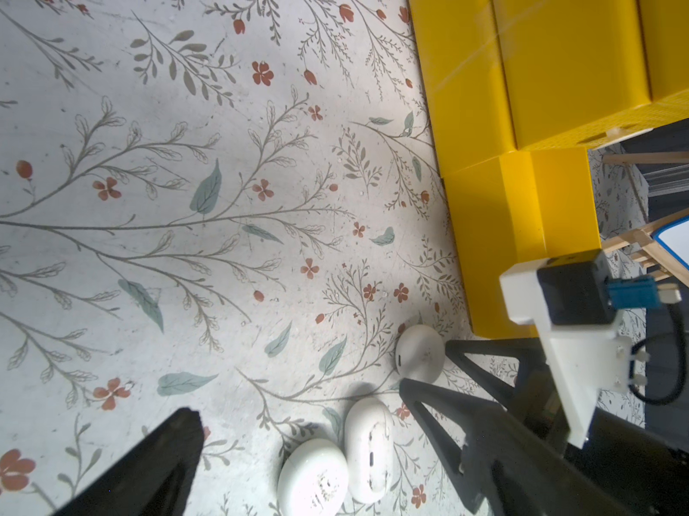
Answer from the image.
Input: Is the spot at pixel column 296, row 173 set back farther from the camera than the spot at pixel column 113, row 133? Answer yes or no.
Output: Yes.
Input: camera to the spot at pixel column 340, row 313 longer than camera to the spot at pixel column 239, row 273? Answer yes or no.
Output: Yes.
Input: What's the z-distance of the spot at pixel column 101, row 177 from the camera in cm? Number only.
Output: 15.3
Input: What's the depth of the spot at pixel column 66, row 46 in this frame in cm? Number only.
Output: 14.9
